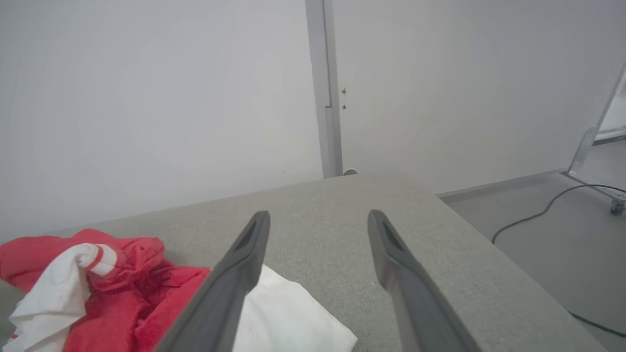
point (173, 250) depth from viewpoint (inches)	13
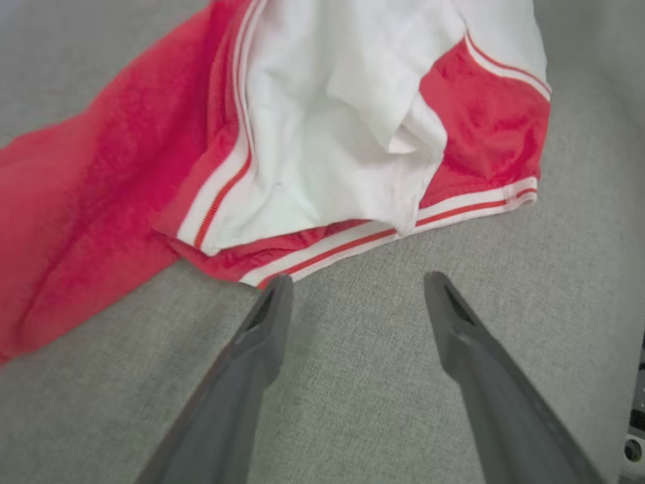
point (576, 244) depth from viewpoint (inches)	8
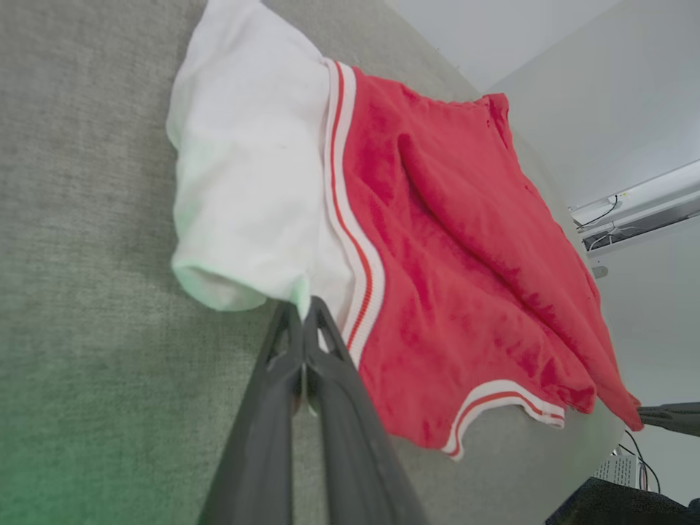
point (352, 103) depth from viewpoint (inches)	8
